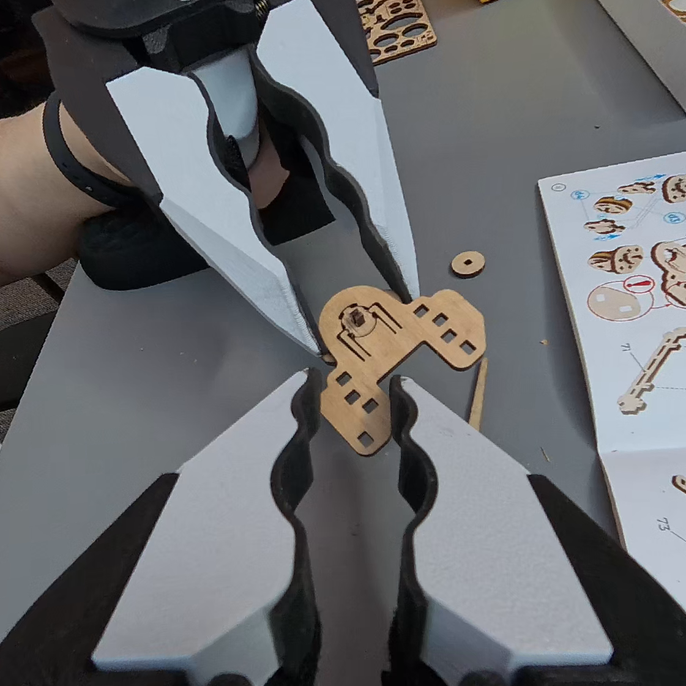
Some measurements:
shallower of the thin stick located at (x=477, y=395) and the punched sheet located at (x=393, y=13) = the thin stick
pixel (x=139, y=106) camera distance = 0.164 meters
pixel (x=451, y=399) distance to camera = 0.189 meters
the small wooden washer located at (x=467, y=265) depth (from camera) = 0.230 meters
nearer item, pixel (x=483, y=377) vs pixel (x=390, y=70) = pixel (x=483, y=377)
